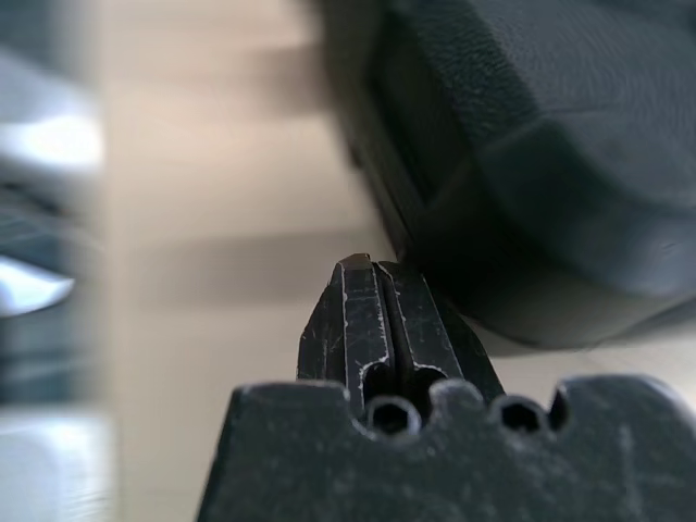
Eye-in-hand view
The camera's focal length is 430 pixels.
**Question:** From where this photo was taken, how far away is the point at 563,125?
a. 14.4 cm
b. 7.4 cm
c. 28.2 cm
**Answer:** b.

**Question:** What distance separates the point at 563,125 from the point at 479,88 (centimetres)?
**Answer:** 1.6 cm

**Question:** is the camera less than 16 cm away from the point at 344,272
a. No
b. Yes
**Answer:** b.

**Question:** Compute the norm of the vector from the point at 383,286 to the point at 506,163.
a. 1.5 cm
b. 3.1 cm
**Answer:** b.

**Question:** depth from camera for the point at 479,88
a. 7.8 cm
b. 16.3 cm
**Answer:** a.

**Question:** How far away from the viewer does the point at 506,163 sit?
a. 30.5 cm
b. 7.1 cm
c. 18.8 cm
d. 11.5 cm
**Answer:** b.

**Question:** Distance from the point at 460,74 to the point at 344,272?
a. 7.4 cm
b. 4.3 cm
**Answer:** b.

**Question:** What's the camera depth reading for the point at 460,74?
a. 5.4 cm
b. 7.9 cm
**Answer:** b.

